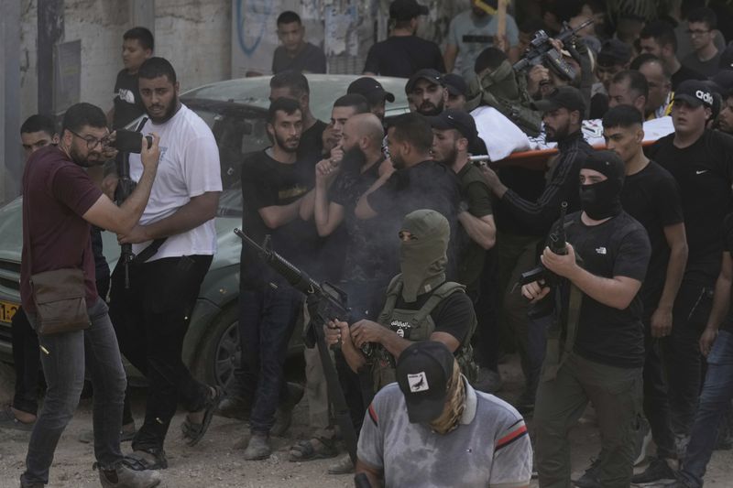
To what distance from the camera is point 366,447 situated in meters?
9.24

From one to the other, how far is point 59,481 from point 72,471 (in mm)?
285

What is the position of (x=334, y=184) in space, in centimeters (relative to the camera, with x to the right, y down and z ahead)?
(-17, -31, 1466)

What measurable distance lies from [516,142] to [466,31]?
8.97 m

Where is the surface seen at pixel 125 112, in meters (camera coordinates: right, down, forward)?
(-1.71, -0.94, 19.89)

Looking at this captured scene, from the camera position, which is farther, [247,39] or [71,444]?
[247,39]

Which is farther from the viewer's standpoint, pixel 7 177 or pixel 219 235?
pixel 7 177

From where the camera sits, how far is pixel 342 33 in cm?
2730

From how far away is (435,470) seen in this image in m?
9.03

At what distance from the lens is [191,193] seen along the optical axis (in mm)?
14484

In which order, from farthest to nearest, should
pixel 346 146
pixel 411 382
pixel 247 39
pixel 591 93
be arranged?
1. pixel 247 39
2. pixel 591 93
3. pixel 346 146
4. pixel 411 382

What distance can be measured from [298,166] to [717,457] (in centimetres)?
278

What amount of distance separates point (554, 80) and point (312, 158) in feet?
11.1

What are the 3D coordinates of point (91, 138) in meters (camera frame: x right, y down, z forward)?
(-1.29, -0.49, 13.12)

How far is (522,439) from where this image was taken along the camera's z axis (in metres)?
9.06

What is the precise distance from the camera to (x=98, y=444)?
13773 mm

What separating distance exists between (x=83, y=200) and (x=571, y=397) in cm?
239

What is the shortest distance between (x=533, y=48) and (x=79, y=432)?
412 cm

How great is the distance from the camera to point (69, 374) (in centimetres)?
1295

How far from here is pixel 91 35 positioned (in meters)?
25.3

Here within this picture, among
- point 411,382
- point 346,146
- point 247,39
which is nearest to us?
point 411,382

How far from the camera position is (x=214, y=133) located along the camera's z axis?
1781 centimetres

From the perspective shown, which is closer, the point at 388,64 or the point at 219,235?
the point at 219,235
